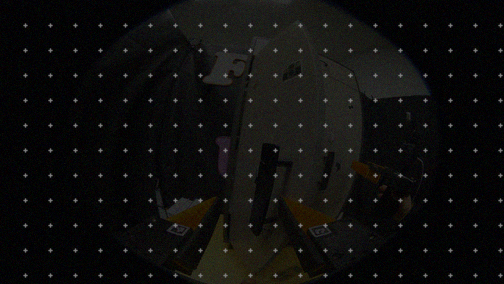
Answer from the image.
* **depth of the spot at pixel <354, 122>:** 36.2 cm
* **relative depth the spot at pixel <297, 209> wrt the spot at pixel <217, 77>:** -48.7 cm
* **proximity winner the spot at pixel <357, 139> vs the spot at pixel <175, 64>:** The spot at pixel <357, 139>
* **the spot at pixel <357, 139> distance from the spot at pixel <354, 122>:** 8.0 cm
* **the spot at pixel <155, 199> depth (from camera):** 48.6 cm
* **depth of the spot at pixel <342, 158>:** 36.0 cm
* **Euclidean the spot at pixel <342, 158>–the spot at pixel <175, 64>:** 95.3 cm
